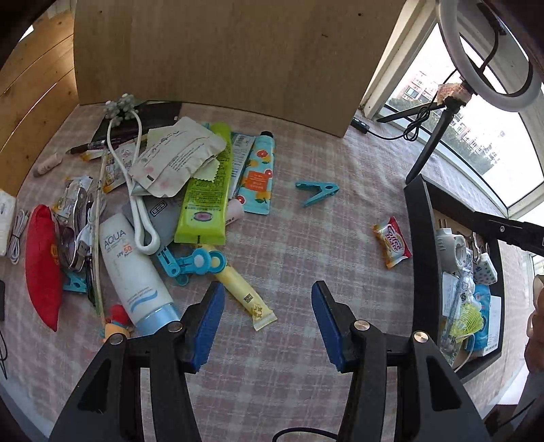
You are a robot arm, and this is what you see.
The spot at pixel x=424, y=134 vs the yellow sachet @ x=246, y=294, which is nearer the lens?
=> yellow sachet @ x=246, y=294
Distance from camera: which is greater, the spot at pixel x=107, y=255 or the spot at pixel x=200, y=332?
=> spot at pixel x=107, y=255
Tell me: the spot at pixel x=362, y=87 or the spot at pixel x=228, y=269, which is nearer the camera?
=> spot at pixel x=228, y=269
What is the distance between the camera and the spot at pixel x=256, y=215? (Unit: cm) Leave out the unit.
=> 21.3
Would you say the spot at pixel x=183, y=173 lies more than 40 cm from where the camera is? Return a boolean.
=> False
dist the spot at pixel x=424, y=134 to the yellow sachet @ x=246, y=294? (Unit: cm) Leave out the unit.
=> 52.1
